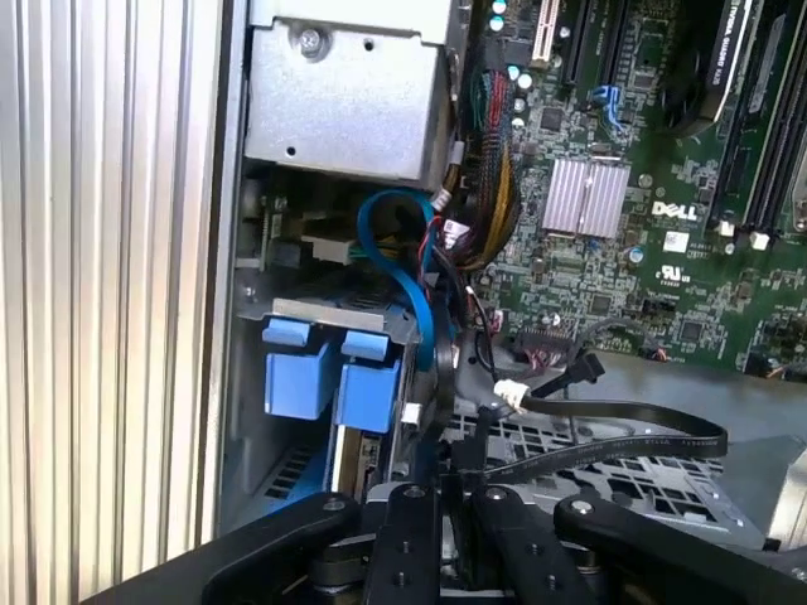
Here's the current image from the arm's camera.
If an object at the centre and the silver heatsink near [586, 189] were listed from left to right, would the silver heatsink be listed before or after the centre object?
after
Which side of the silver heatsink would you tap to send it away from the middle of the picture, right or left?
left
